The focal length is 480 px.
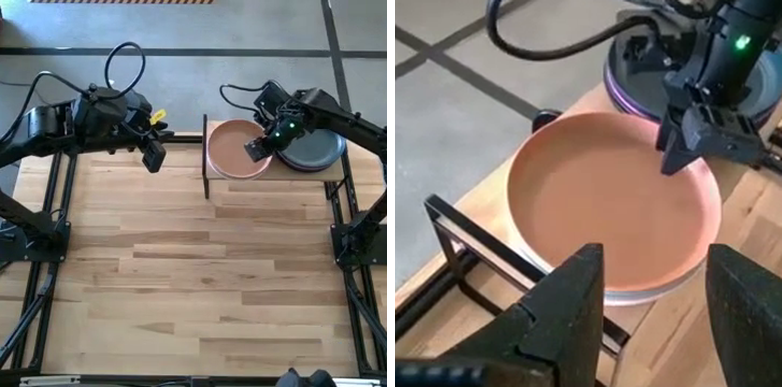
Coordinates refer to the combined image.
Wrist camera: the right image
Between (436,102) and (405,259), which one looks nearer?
(405,259)

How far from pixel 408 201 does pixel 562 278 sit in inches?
66.54

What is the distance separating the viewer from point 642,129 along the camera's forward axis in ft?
1.524

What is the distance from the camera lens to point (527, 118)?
1963 mm

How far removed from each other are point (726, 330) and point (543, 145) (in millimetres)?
364

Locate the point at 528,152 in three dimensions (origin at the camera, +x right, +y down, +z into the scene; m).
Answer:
(-0.052, -0.036, 0.430)

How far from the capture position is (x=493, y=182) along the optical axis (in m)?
0.464

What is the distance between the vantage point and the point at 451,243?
0.473 meters

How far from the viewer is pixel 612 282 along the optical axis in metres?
0.375

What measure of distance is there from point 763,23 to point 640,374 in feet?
1.193

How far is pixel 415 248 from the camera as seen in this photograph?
5.090 feet

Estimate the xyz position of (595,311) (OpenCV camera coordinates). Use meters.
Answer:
(0.001, 0.021, 0.087)

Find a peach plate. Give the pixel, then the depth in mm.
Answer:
[592,209], 427 mm

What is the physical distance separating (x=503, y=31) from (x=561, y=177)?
208.5cm

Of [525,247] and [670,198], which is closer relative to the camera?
[525,247]

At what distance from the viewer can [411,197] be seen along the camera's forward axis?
1.675 meters

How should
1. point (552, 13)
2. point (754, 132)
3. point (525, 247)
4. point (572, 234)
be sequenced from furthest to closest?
point (552, 13) → point (572, 234) → point (525, 247) → point (754, 132)

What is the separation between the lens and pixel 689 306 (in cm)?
55.6
